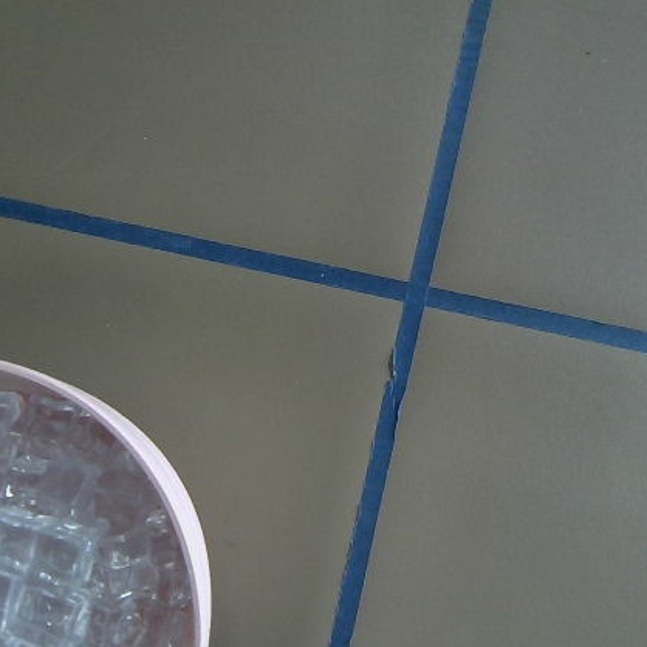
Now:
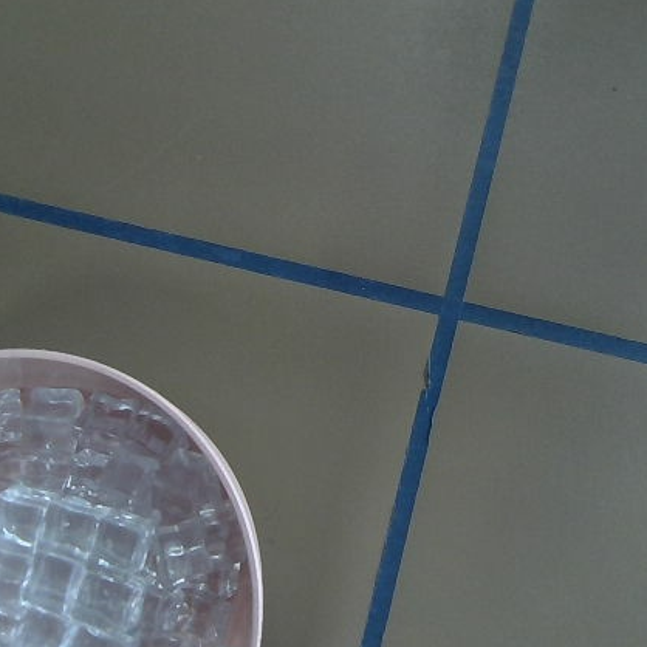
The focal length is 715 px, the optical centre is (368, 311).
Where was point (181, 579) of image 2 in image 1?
[128, 592]
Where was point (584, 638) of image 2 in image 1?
[562, 640]
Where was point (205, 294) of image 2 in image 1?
[154, 285]
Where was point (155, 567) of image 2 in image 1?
[101, 578]
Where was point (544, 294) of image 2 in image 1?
[515, 277]
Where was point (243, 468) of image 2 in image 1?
[200, 468]
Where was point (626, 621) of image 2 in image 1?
[606, 621]
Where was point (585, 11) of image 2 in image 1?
out of view
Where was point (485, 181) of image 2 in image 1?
[451, 157]
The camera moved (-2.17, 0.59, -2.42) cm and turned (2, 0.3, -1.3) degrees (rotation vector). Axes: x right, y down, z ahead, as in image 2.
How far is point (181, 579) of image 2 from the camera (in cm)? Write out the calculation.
In image 1: (128, 592)
Lens distortion: small
With the camera's turn undone = (128, 592) rotated by (-2, -0.3, 1.3) degrees = (114, 616)
Disparity in x = 114 - 181 = -67 px
Pixels from centre = 114 - 368 = -254 px
Depth = (focal length × move right - pixels from centre × move ahead) / disparity = (715 × (-2.17) - (-254) × (-2.42)) / (-67) = (-1551.55 - 614.68) / (-67) = -2166.23 / (-67) = 32.3 cm
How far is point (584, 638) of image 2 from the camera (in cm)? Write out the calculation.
In image 1: (562, 640)
Lens distortion: small
With the camera's turn undone = (562, 640) rotated by (-2, -0.3, 1.3) degrees = (553, 675)
Disparity in y = 675 - 638 = 37 px
Pixels from centre = 675 - 311 = 364 px
Depth = (focal length × move down - pixels from centre × move ahead) / disparity = (715 × 0.59 - 364 × (-2.42)) / 37 = (421.85 - (-880.88)) / 37 = 1302.73 / 37 = 35.2 cm
